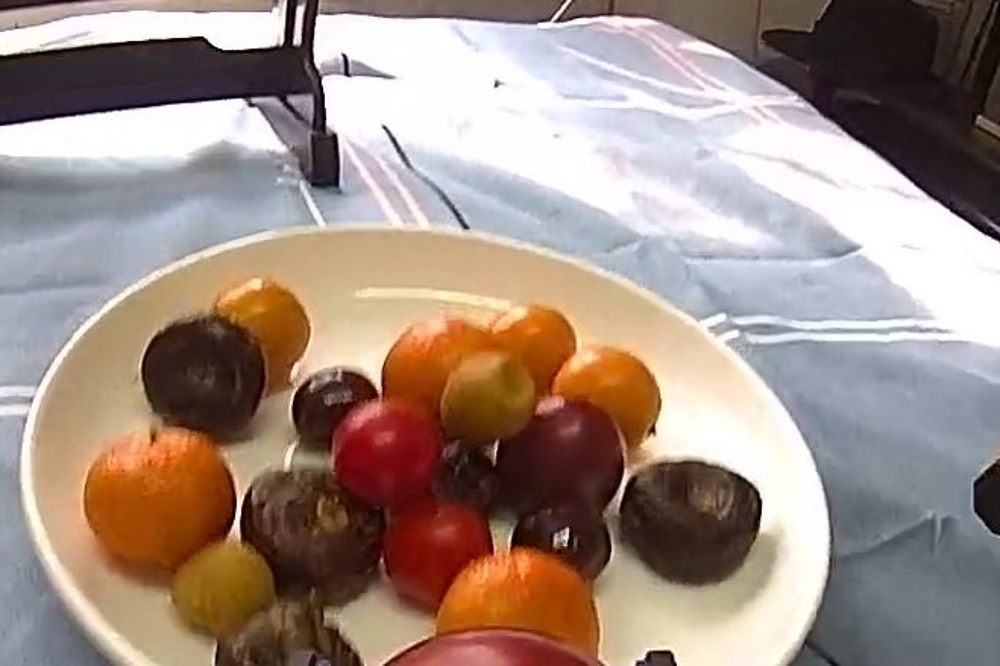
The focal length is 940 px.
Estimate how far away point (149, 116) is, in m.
0.541
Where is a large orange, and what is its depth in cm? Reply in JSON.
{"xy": [155, 489], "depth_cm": 24.3}
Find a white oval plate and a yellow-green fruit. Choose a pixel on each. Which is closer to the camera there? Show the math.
White oval plate: pixel (366, 284), depth: about 37.7 cm
Yellow-green fruit: pixel (223, 586), depth: about 23.7 cm
Depths: 23.7 < 37.7
Closer to the camera: yellow-green fruit
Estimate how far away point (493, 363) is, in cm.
27.9
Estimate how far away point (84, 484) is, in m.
0.267
